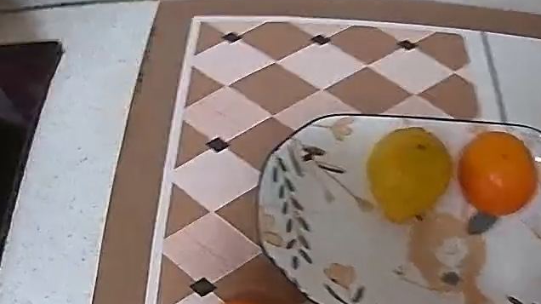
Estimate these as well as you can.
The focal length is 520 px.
1. Does moving the orange near <496, 172> a short way to the right in the image take it farther from the yellow fruit near <407, 174>?
yes
2. To tow the orange near <496, 172> toward the nearer side edge of the picture, do you pull it left?
no
3. Splitting the image down the middle, would the left piece hold less or more of the yellow fruit near <407, 174> than the right piece?
less
